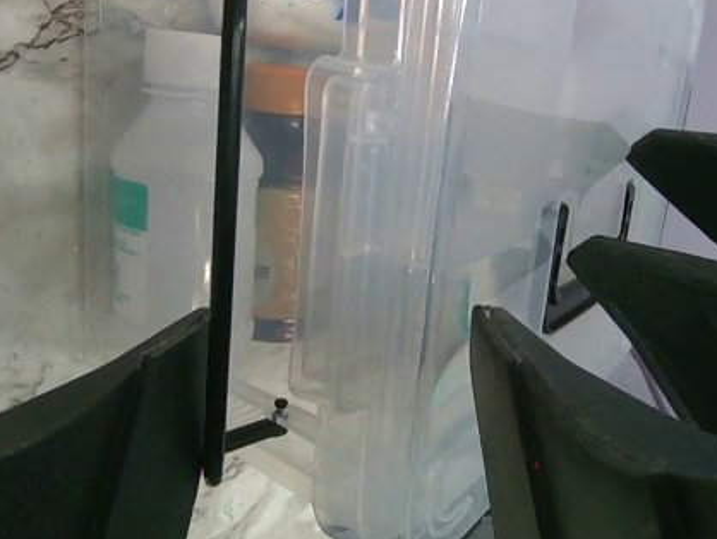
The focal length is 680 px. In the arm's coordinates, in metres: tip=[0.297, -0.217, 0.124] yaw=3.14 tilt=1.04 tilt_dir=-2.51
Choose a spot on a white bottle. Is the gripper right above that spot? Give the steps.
White bottle: pixel (162, 160)
Spot straight below the gripper: (344, 320)
Gap right in the image ≈ 0.016 m (measured in the arm's xy plane; from this camera angle, the point appears left of the landing spot)
Gap up in the image ≈ 0.022 m
Image right, in the arm's axes = (cos(yaw), sin(yaw)) = (cos(3.14), sin(3.14)) = (-1.000, 0.002)
Image up, in the arm's axes = (-sin(yaw), cos(yaw)) = (-0.002, -1.000)
Move = gap right · image right + gap up · image up = 0.016 · (-1.000, 0.002) + 0.022 · (-0.002, -1.000) = (-0.016, -0.022) m
Goal = tip + move = (0.297, -0.217) + (-0.016, -0.022) = (0.281, -0.239) m
Length of the move = √((-0.016)² + (-0.022)²) = 0.027 m
Lined up (within 0.02 m)? 0.027 ≥ 0.02, so no
